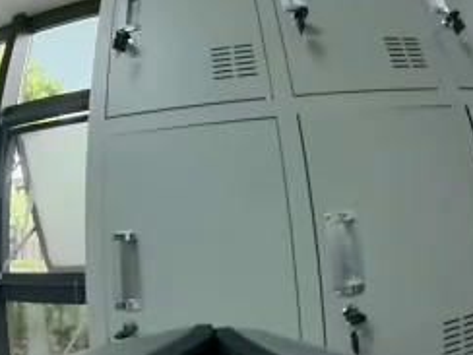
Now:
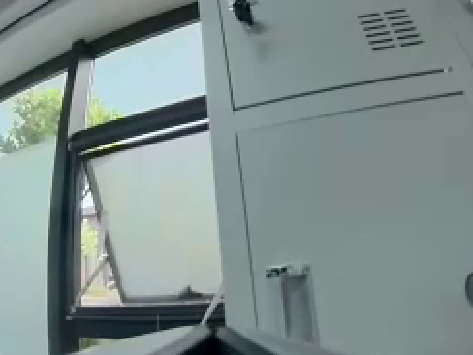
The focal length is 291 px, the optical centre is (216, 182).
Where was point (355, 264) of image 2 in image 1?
[169, 235]
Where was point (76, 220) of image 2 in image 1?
[5, 191]
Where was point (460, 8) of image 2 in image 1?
[301, 44]
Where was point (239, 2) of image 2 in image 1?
[121, 32]
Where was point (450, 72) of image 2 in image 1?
[271, 100]
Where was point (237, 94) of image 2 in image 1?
[110, 105]
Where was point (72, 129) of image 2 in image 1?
[5, 103]
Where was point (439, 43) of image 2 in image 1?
[269, 75]
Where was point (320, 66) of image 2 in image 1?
[172, 89]
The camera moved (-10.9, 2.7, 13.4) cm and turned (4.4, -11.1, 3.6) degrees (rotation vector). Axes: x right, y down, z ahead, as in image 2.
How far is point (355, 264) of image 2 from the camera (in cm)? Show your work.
Same point in image 1: (169, 235)
Lens distortion: too large to triangulate
Estimated depth ≈ 24.7 cm
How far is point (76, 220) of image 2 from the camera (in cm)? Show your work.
Same point in image 1: (5, 191)
Lens distortion: too large to triangulate
Estimated depth ≈ 126.0 cm
